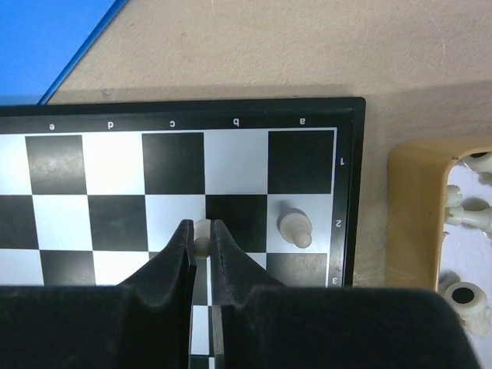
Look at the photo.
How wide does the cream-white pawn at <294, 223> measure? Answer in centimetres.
Probably around 1.5 cm.

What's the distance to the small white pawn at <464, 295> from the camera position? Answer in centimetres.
Somewhere near 17.9 cm.

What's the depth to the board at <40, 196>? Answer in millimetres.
It's about 182 mm away.

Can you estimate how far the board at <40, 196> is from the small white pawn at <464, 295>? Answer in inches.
Straight line: 9.2 in.

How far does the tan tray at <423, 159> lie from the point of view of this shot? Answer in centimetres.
I'd estimate 14.5 cm.

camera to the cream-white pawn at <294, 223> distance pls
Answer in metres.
Looks like 0.166 m.

